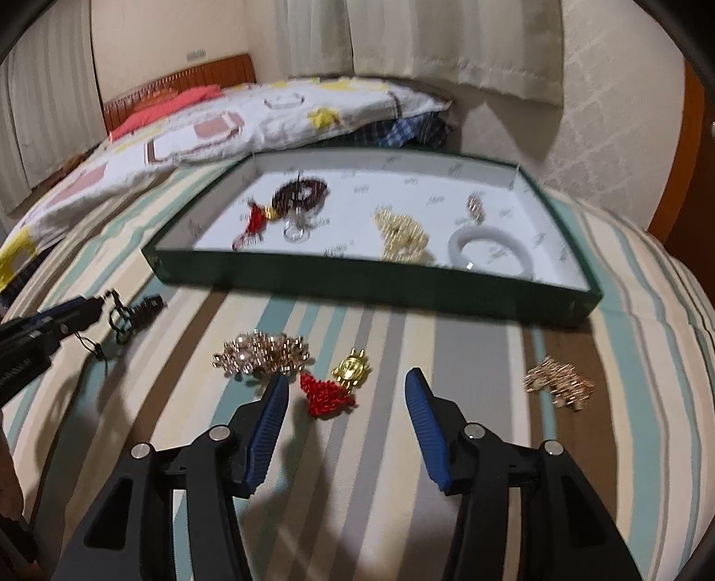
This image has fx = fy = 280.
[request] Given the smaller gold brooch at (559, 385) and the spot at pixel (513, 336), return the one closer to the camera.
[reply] the smaller gold brooch at (559, 385)
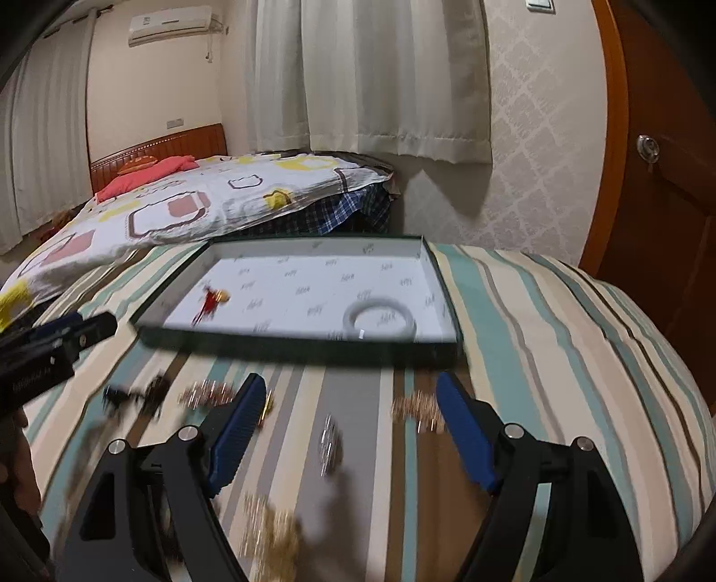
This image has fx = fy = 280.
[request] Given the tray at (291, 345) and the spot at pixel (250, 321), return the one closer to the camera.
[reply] the tray at (291, 345)
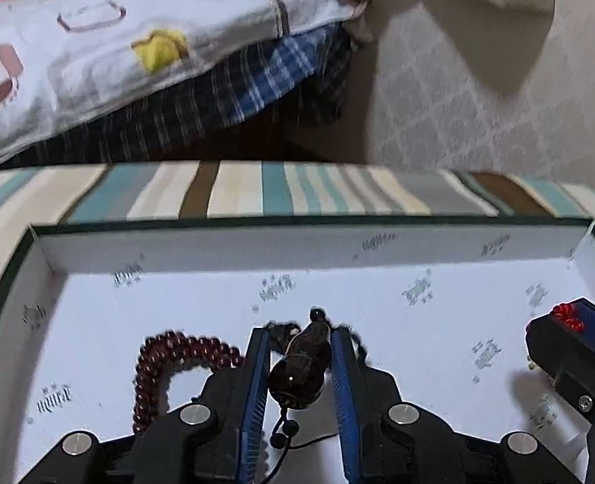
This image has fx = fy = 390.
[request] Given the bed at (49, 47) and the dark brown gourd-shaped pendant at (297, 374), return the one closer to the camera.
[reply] the dark brown gourd-shaped pendant
